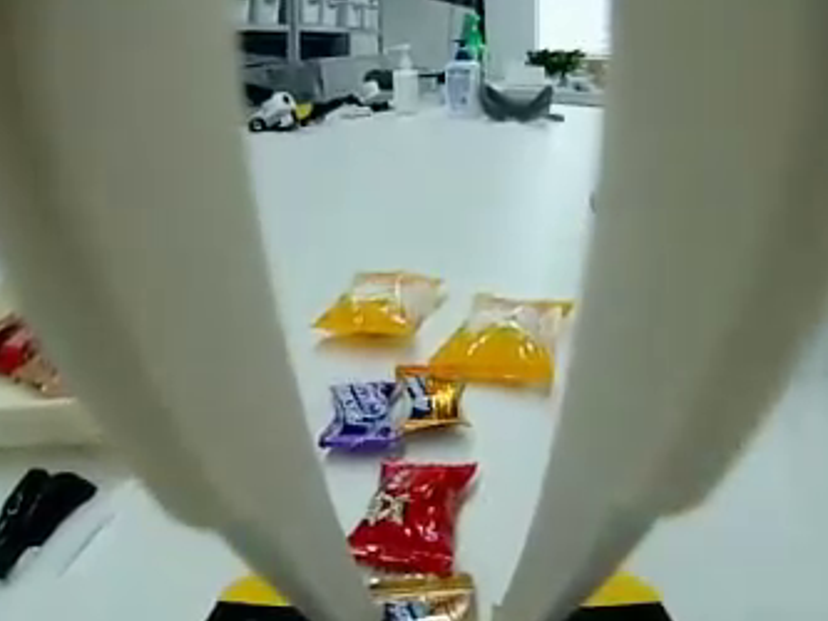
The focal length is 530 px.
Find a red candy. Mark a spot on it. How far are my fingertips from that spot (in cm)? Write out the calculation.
Where the fingertips would meet: pixel (426, 527), depth ≈ 12.4 cm
Red candy: pixel (406, 532), depth ≈ 13.3 cm
Forward = object depth - fingertip depth = 13.3 - 12.4 = 0.9 cm
Right of the fingertips ≈ -0.6 cm
Down from the fingertips ≈ 0.5 cm
Total distance = √(forward² + right² + down²) = √(0.9² + (-0.6)² + 0.5²) = 1.2 cm
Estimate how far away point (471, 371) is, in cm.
21.1
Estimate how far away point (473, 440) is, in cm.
18.1
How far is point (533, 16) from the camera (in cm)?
411.0
